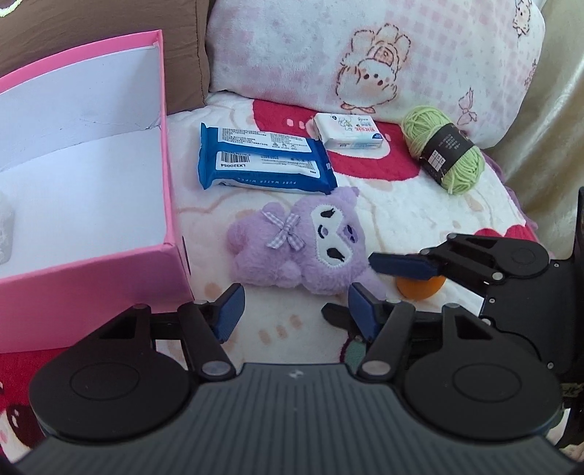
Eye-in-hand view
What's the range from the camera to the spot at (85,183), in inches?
7.5
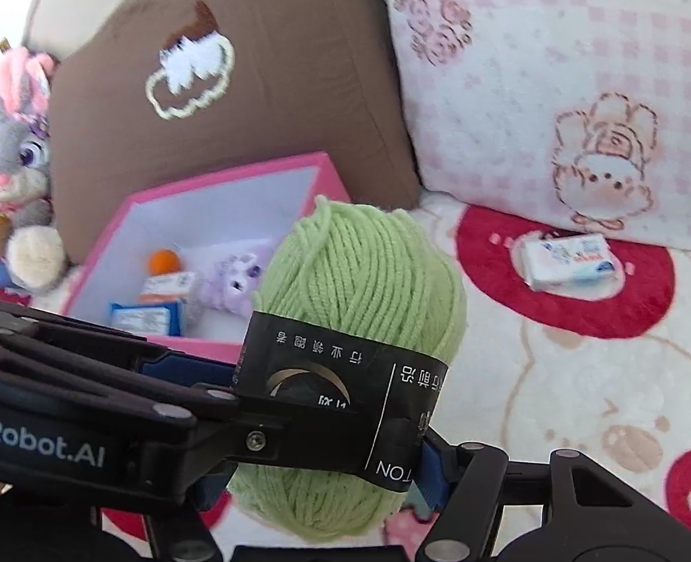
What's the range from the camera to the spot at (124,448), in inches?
2.4
